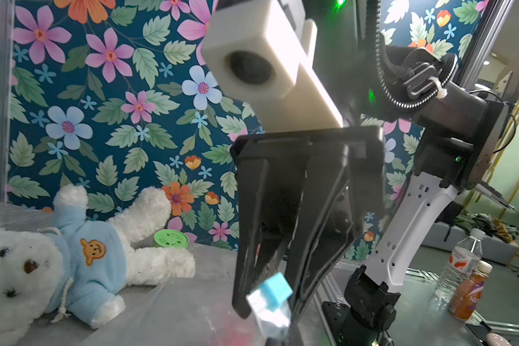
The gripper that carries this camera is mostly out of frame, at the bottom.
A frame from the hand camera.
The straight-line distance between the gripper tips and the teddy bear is 15.6 inches.
